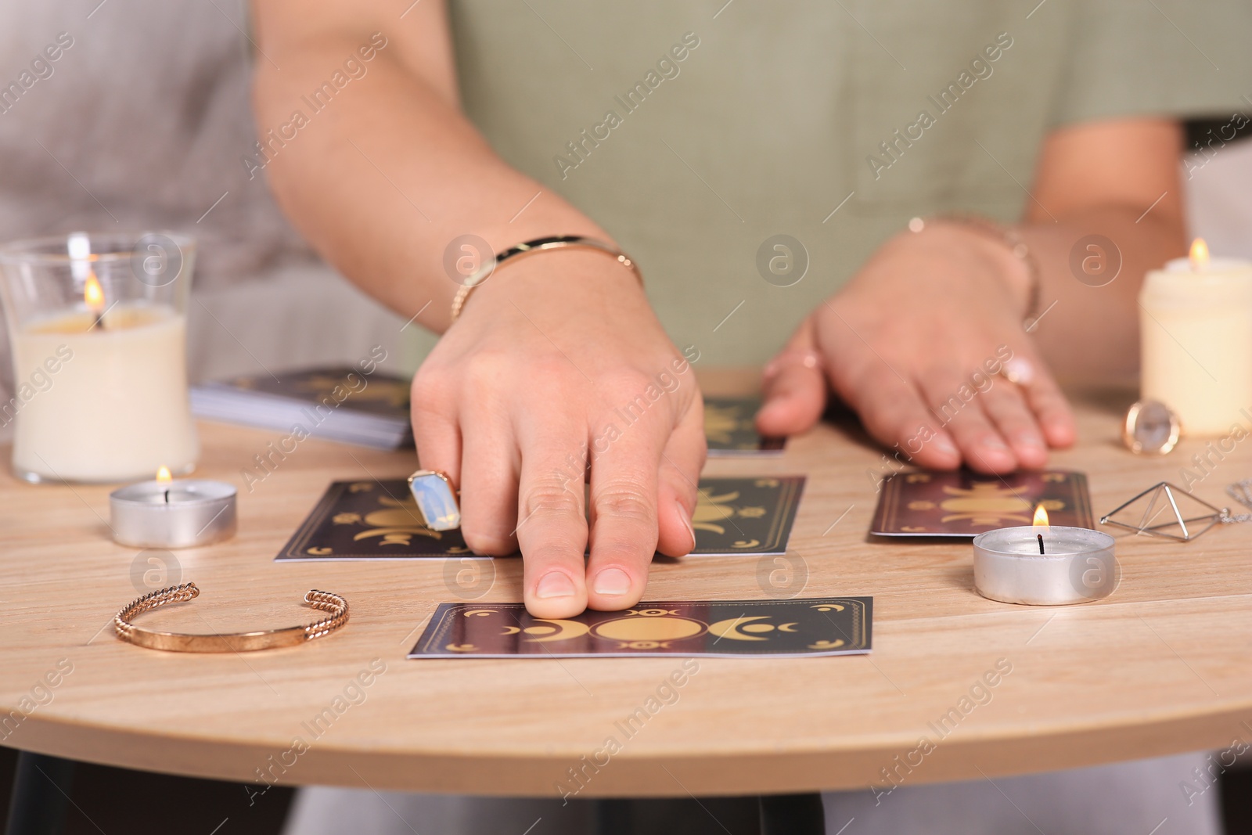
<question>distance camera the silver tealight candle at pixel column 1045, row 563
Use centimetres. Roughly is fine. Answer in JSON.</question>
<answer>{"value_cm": 46}</answer>
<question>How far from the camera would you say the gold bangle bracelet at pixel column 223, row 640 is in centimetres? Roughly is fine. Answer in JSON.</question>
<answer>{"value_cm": 45}</answer>
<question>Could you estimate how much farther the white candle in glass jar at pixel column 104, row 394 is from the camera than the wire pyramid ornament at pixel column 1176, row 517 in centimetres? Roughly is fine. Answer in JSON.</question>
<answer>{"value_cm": 8}</answer>
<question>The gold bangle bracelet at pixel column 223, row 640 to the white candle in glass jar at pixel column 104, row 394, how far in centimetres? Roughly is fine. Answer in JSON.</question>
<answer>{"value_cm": 19}</answer>
